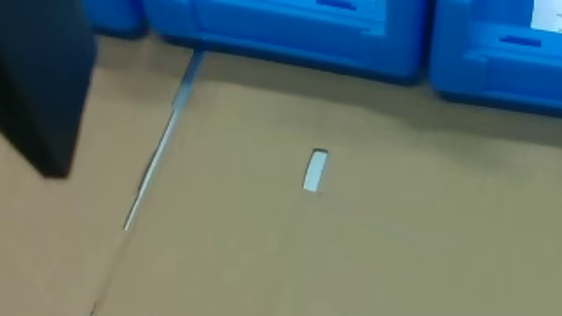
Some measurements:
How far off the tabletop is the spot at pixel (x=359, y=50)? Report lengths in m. ~0.034 metres
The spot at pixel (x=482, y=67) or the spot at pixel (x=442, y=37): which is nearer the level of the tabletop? The spot at pixel (x=482, y=67)
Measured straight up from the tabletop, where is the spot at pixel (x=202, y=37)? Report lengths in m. ~0.022 metres
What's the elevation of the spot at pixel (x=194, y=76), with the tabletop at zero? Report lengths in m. ~0.000 metres
